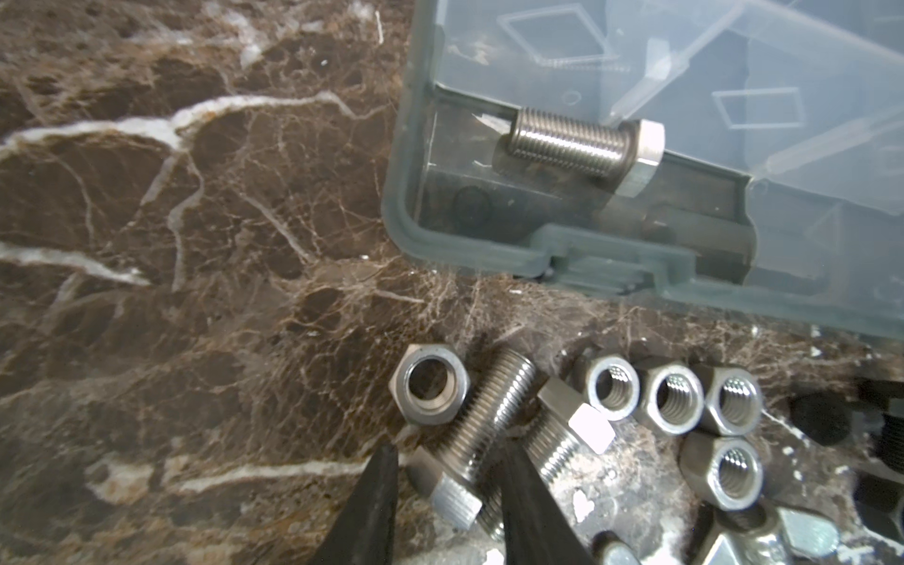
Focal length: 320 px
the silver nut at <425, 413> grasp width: 0.024 m
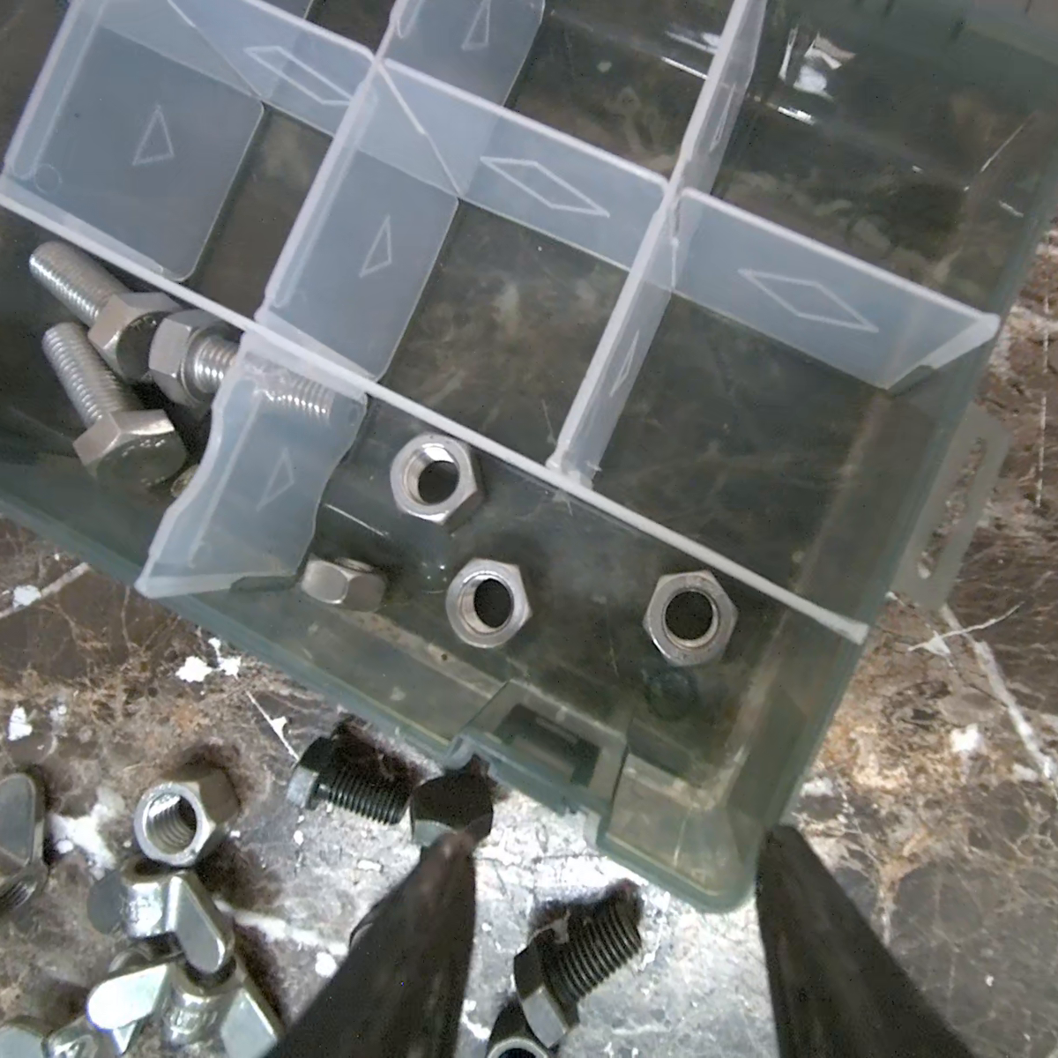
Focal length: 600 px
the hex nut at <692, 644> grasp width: 0.026 m
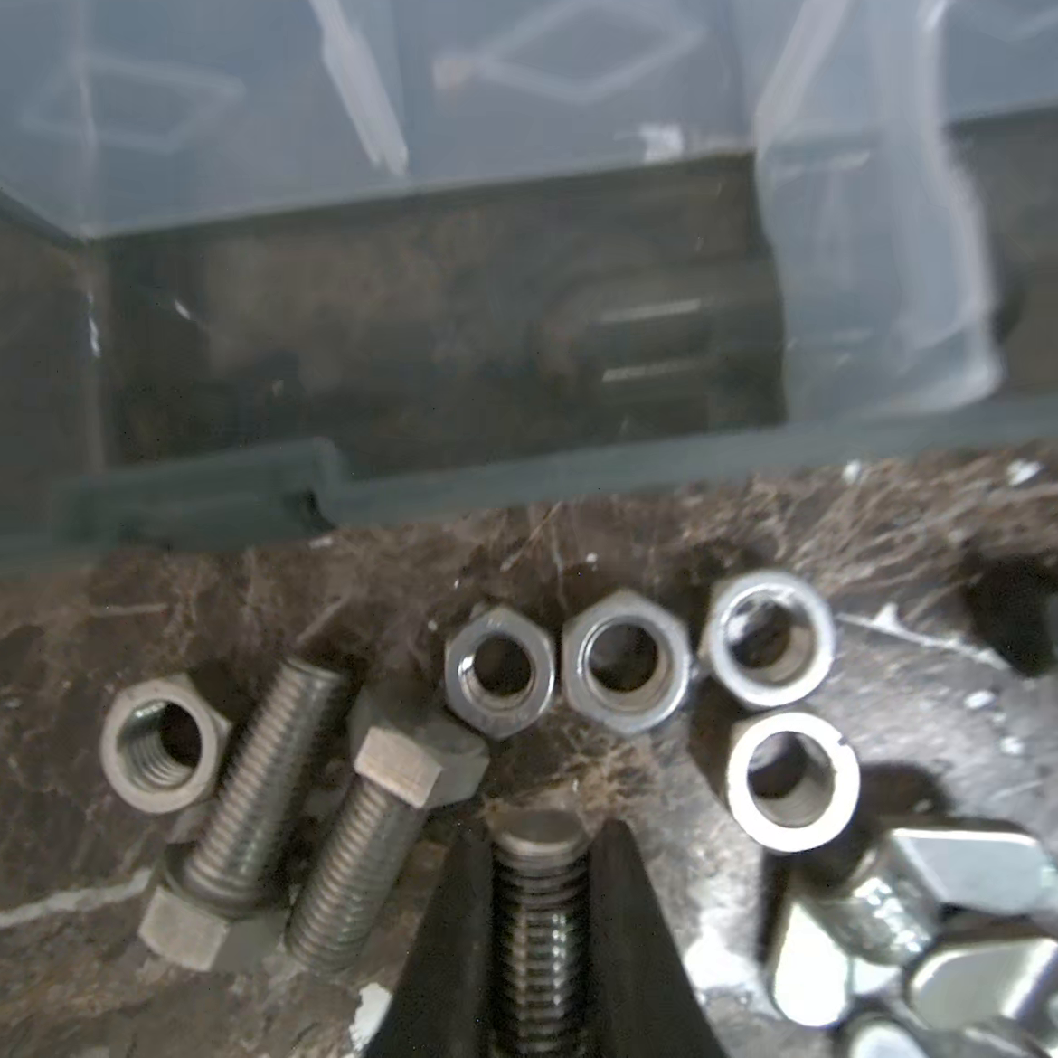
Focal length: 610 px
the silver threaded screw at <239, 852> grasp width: 0.014 m
